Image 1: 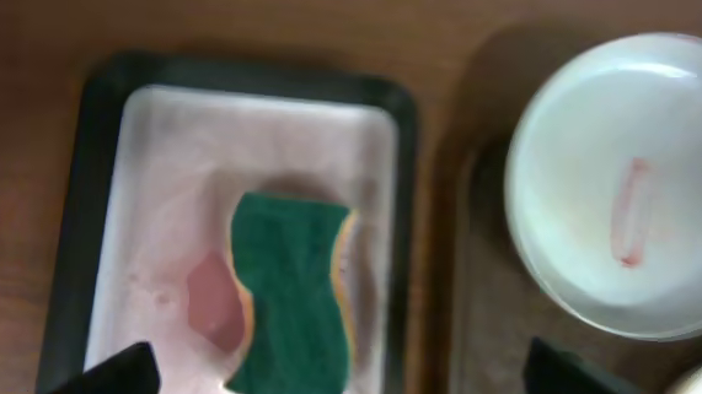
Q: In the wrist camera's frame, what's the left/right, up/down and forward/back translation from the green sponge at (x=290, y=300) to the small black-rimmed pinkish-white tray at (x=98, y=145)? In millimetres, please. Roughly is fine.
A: 122 millimeters left, then 90 millimeters up, then 23 millimeters forward.
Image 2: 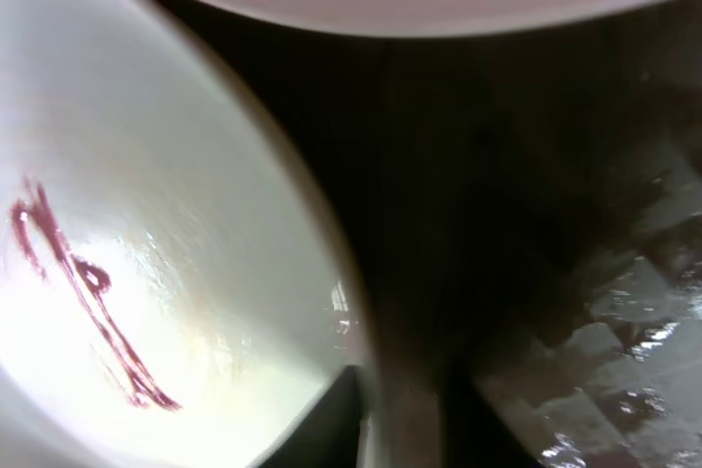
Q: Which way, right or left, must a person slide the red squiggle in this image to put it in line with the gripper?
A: Right.
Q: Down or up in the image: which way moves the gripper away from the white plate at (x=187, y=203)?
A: Down.
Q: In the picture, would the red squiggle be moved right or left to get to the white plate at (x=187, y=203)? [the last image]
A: Right.
